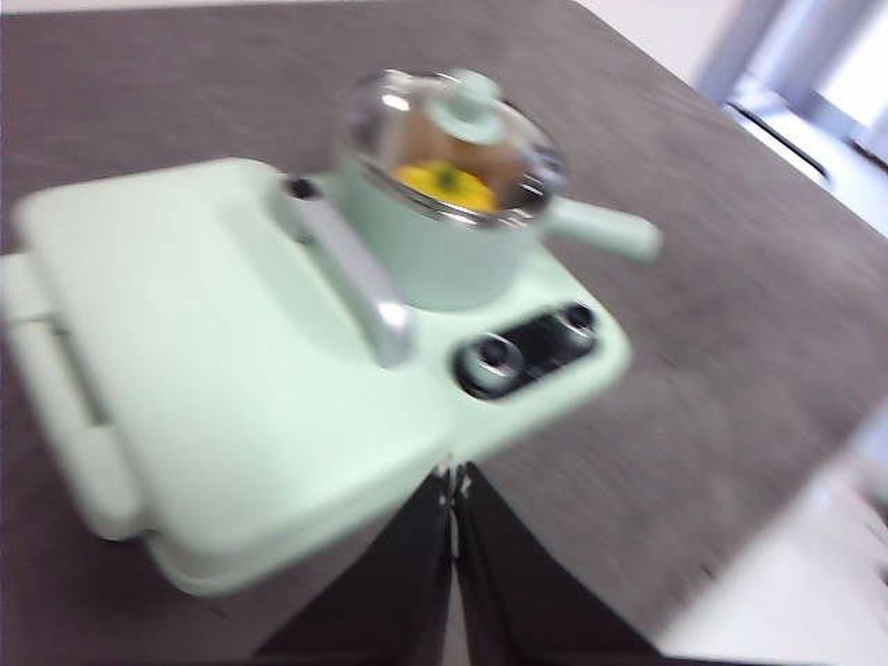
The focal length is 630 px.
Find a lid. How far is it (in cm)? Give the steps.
Pixel: (439, 139)
Endpoints: (357, 84), (547, 200)
Apparent span = sqrt((547 - 357)^2 + (200 - 84)^2) = 223 px
Physical span ≈ 15.8 cm
Distance from the camera = focal length * physical span / apparent span = 630 * 15.8 / 223 = 44.6 cm
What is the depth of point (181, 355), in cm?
33.1
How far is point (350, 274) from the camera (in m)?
0.353
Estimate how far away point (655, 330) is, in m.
0.588
